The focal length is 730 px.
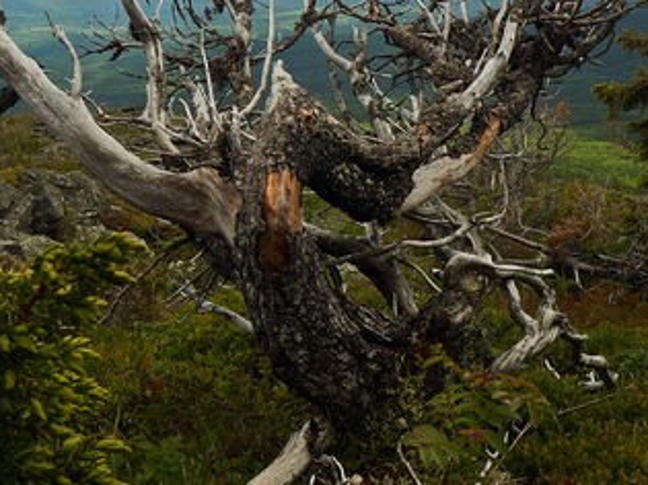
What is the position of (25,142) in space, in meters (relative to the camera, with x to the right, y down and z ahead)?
(-10.84, -3.68, 25.41)

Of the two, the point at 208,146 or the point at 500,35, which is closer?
the point at 208,146

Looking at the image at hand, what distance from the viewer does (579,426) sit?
24.0ft

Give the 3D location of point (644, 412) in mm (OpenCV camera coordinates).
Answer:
(3178, 1625, 7773)

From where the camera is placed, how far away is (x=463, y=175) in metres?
7.42

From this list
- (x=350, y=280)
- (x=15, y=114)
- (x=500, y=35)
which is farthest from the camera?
(x=15, y=114)

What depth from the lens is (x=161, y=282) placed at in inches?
497

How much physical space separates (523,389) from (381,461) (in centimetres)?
133

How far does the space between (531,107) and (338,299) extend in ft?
13.6

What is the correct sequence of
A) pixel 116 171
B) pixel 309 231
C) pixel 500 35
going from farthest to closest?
pixel 500 35 > pixel 309 231 > pixel 116 171

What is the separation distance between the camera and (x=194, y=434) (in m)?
7.14

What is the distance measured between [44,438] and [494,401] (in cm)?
465

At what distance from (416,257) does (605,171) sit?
34870 millimetres

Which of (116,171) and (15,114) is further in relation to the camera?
(15,114)

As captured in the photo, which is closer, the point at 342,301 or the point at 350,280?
the point at 342,301

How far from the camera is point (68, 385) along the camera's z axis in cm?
240

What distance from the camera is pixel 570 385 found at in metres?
8.21

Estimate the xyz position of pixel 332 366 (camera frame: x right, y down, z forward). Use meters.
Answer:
(0.05, 0.94, 5.93)

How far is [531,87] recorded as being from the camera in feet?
28.4

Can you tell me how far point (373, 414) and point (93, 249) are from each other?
178 inches

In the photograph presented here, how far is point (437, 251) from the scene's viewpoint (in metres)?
9.97

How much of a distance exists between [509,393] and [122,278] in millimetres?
4853

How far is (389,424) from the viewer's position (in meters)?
6.50
